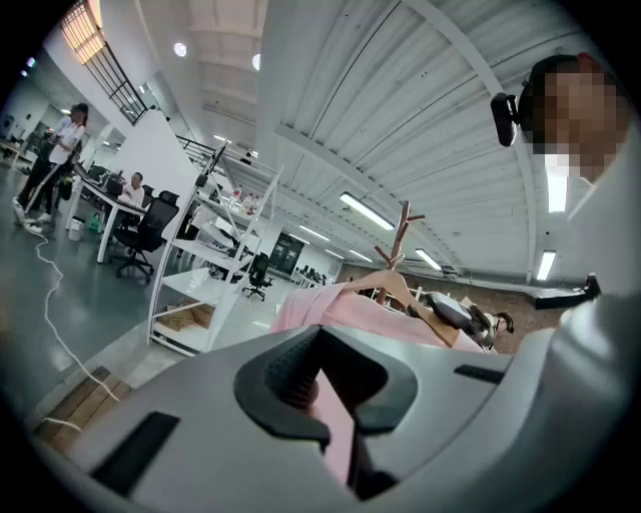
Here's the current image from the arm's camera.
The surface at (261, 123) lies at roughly 4.8 feet from the camera.
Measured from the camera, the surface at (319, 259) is 17.9 feet away.
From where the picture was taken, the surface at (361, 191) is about 8.5 feet away.
